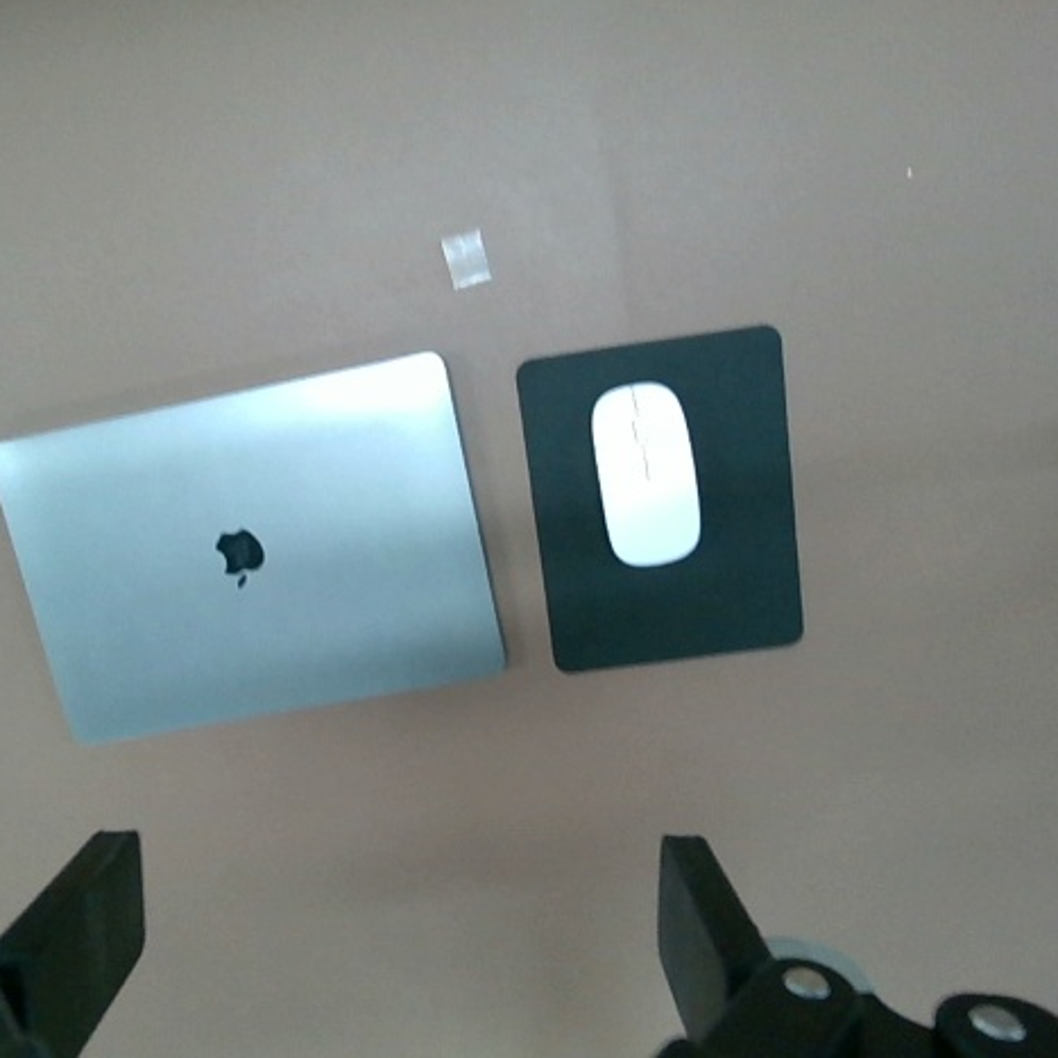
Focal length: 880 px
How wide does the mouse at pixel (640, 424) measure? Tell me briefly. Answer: About 6.1 centimetres.
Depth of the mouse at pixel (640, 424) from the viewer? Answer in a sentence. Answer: It's roughly 54.7 centimetres from the lens.
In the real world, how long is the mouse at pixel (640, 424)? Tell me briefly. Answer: Roughly 11.7 centimetres.
